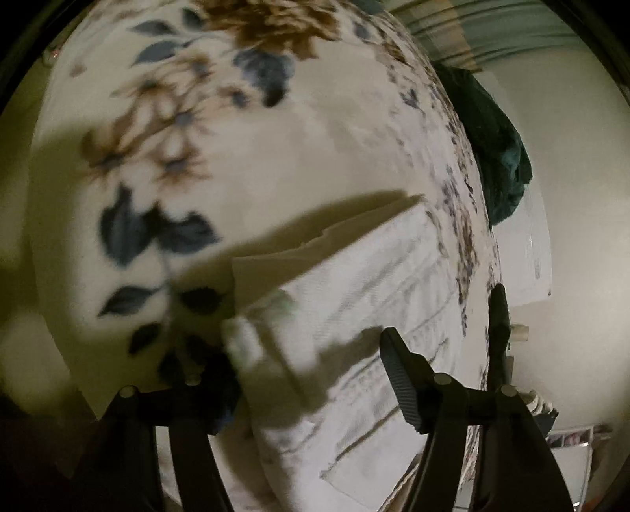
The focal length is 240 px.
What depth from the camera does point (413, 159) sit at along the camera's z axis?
20.8cm

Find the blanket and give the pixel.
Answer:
[197,158]

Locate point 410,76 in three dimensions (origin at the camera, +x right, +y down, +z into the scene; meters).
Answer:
(0.157, -0.319, 0.286)

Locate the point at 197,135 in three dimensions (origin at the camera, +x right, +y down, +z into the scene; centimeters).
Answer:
(-5.0, -5.6, 8.2)

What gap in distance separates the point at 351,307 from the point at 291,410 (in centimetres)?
5.6

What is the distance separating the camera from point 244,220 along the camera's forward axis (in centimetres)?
9.9

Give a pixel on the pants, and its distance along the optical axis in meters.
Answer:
[354, 315], 0.116 meters

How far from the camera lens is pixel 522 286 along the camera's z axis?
1398 millimetres

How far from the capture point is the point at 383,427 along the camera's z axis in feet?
0.420

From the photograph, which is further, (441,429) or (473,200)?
(473,200)

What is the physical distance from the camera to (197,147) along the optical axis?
8.3 centimetres

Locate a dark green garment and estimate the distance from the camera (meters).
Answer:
(500, 158), 0.756 meters

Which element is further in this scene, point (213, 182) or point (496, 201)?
point (496, 201)

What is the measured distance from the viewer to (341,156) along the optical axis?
14.1 cm

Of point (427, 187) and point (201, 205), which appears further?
point (427, 187)

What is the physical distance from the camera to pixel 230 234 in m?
0.095

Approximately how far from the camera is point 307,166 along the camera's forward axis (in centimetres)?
12.3

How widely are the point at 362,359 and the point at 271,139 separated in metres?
0.121

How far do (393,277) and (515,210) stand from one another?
1862 mm

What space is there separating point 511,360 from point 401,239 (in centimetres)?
248.8
